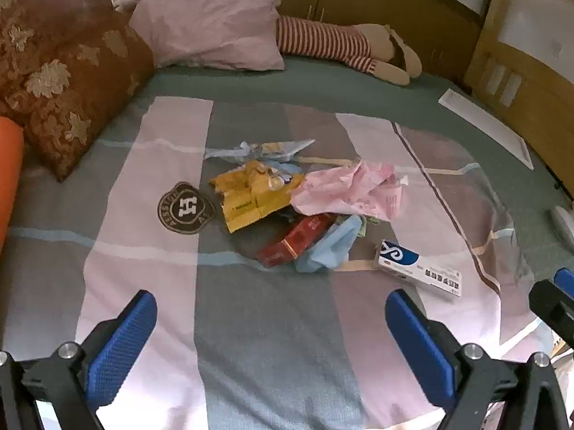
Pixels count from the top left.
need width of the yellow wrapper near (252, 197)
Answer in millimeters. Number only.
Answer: 86
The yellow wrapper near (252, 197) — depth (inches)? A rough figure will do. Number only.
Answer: 12
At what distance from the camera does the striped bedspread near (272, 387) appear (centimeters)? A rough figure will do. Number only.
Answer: 22
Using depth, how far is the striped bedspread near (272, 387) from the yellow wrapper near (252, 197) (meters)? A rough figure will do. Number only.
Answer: 0.19
